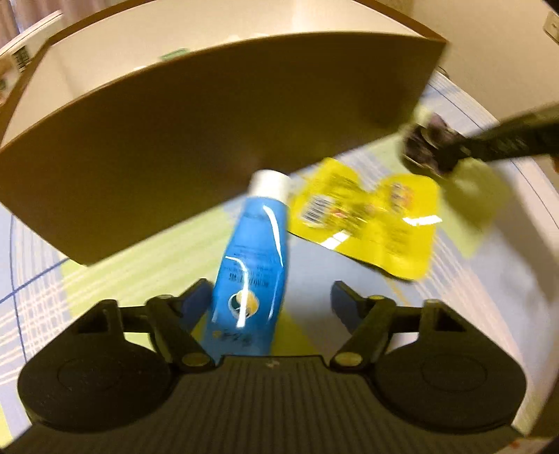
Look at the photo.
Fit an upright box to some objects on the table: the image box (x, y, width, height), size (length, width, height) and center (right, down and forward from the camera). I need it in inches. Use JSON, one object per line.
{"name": "yellow plastic packet", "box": [289, 158, 152, 121], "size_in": [4.1, 2.9, 1.2], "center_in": [2.6, -0.5, 7.0]}

